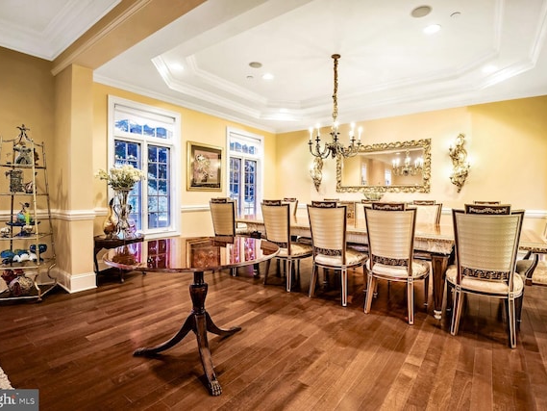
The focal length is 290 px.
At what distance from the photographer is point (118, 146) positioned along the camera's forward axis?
4303mm

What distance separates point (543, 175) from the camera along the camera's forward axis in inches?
168

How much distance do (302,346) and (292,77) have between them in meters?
3.90

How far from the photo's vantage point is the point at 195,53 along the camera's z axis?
12.2ft

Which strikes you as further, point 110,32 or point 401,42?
point 401,42

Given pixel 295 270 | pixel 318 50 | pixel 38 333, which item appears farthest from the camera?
pixel 295 270

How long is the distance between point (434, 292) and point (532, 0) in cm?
275

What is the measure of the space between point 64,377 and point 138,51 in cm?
321

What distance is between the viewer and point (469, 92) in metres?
4.50

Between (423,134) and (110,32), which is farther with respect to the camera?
(423,134)

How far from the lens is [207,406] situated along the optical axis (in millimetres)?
1536

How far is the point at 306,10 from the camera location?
2.80 metres

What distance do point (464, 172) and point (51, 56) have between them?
6.10 m

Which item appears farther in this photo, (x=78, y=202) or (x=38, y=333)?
(x=78, y=202)

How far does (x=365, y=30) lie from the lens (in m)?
3.15

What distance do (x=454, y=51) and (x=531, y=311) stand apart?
312 cm

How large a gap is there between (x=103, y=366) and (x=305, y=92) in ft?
16.0

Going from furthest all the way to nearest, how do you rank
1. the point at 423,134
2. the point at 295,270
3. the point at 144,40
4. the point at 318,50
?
the point at 423,134
the point at 295,270
the point at 318,50
the point at 144,40

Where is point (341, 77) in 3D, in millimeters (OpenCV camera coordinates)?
(1076, -2007, 4495)

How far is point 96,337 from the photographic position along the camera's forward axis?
7.46ft

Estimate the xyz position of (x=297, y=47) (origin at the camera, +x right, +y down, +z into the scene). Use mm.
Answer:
(303, -1960, 3573)

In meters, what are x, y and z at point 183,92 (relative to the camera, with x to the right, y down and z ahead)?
(-1.43, -1.79, 4.61)

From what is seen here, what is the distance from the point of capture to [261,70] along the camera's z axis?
429 centimetres
